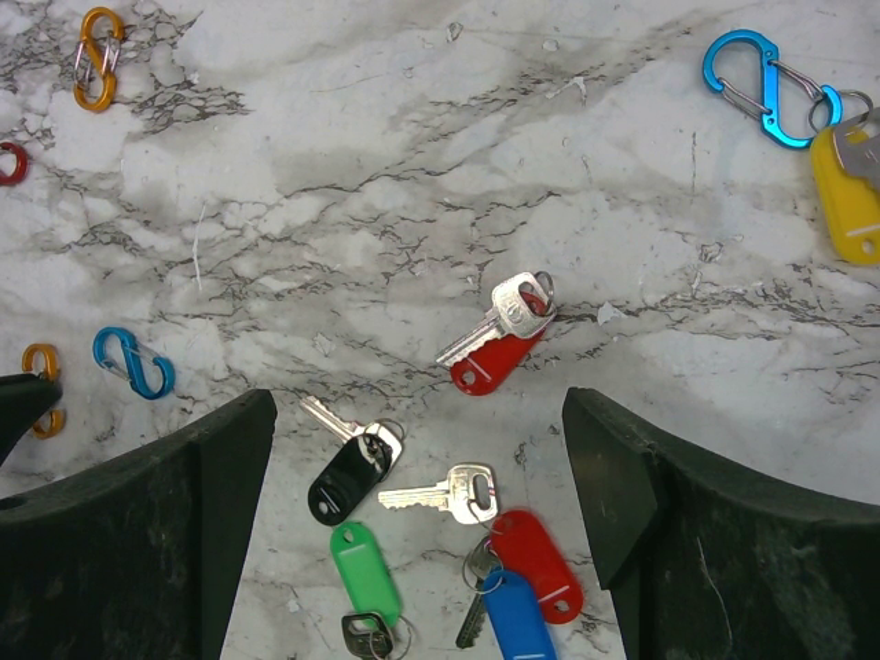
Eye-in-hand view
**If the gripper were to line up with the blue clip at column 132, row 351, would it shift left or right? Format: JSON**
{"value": "left"}

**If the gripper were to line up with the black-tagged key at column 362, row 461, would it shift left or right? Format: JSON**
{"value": "left"}

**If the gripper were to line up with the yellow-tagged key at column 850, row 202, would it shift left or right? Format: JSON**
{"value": "right"}

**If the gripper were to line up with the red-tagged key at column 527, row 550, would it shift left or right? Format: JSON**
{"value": "right"}

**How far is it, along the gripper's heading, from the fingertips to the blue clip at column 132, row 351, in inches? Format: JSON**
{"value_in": 3.4}

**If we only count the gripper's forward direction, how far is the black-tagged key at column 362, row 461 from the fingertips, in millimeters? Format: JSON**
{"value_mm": 26}

